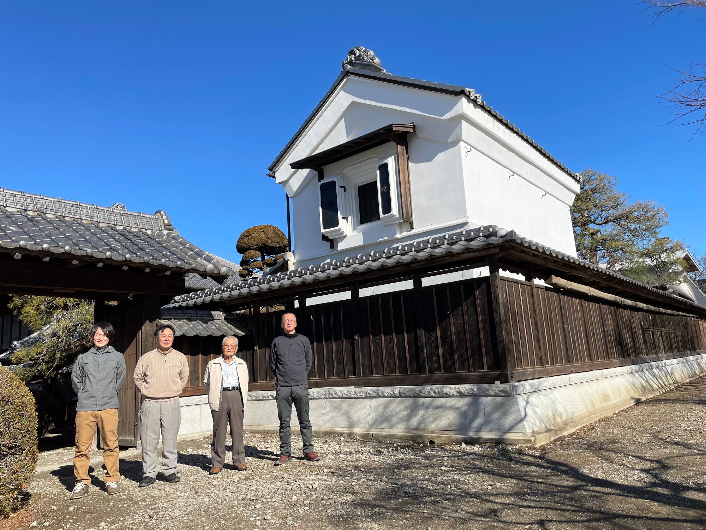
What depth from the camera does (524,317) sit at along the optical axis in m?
7.98

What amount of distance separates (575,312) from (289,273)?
5.80m

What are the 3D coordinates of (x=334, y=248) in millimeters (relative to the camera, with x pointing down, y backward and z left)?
(-468, -14383, 550)

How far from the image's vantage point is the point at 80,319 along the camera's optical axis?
13.2 meters

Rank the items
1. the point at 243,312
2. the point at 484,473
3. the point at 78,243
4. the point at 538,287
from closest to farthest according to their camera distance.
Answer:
the point at 484,473 < the point at 78,243 < the point at 538,287 < the point at 243,312

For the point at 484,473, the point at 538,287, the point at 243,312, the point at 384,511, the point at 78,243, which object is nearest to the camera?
the point at 384,511

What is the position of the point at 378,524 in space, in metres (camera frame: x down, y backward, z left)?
(2.23, -4.23, -0.22)

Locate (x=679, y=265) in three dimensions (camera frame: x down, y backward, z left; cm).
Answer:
(1, -2541, -1682)

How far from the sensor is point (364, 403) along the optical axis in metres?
8.79

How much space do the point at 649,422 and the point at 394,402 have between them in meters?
4.32

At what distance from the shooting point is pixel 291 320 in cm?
714

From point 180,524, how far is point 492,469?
137 inches

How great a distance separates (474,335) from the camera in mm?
7699

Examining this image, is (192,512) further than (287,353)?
No

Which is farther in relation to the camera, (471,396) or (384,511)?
(471,396)

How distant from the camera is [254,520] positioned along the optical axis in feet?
14.9

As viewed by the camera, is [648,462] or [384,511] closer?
[384,511]

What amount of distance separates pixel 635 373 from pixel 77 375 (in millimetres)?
11991

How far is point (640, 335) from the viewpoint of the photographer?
43.8 feet

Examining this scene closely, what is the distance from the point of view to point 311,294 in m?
10.3

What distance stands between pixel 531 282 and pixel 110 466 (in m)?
6.81

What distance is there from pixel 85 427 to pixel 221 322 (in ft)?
17.3

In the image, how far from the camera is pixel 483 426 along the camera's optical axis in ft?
23.9
